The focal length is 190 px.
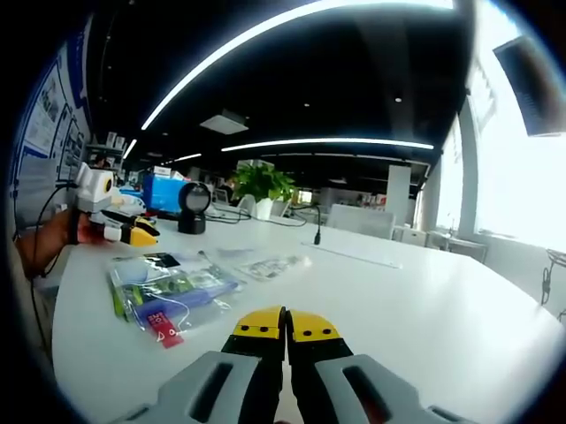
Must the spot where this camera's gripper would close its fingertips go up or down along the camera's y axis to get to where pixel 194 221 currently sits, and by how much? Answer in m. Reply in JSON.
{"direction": "up", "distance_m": 0.046}

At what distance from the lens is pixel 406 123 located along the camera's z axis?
2716 millimetres

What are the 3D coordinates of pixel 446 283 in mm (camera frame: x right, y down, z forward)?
(330, 144, 287)

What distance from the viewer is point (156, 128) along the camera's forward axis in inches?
156.11

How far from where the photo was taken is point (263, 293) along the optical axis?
220 millimetres

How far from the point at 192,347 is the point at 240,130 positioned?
468.3 cm

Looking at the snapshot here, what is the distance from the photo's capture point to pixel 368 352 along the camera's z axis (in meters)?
0.124

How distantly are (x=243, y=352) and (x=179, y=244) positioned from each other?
0.350 metres

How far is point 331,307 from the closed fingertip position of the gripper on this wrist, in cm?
10.0

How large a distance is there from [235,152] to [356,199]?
373.1cm

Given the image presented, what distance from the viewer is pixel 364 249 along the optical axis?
1.920 ft

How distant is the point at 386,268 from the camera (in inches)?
15.29

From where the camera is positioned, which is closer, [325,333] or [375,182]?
[325,333]

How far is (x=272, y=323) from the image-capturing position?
8.4 cm

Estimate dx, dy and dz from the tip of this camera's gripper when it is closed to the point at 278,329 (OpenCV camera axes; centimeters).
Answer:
(-1.9, -0.1, -4.8)

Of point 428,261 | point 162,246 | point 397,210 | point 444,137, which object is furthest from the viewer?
point 397,210

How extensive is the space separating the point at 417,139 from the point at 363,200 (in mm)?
2297

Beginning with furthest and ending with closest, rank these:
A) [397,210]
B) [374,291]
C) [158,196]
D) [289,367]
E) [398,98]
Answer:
[397,210]
[398,98]
[158,196]
[374,291]
[289,367]

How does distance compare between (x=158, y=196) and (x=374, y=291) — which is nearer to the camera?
(x=374, y=291)

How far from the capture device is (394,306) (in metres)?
0.208

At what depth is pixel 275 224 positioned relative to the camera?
874 mm

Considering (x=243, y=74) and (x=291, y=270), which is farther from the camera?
(x=243, y=74)

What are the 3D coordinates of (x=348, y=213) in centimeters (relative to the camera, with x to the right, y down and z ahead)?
(36.3, -3.0, 119.8)

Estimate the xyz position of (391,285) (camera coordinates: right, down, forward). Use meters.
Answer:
(0.174, 0.121, 0.287)

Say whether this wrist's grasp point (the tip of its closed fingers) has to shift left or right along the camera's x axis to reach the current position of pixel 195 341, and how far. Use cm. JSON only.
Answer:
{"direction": "left", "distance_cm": 8.8}

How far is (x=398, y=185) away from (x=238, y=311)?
5.531 meters

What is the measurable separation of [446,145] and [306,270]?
13.847ft
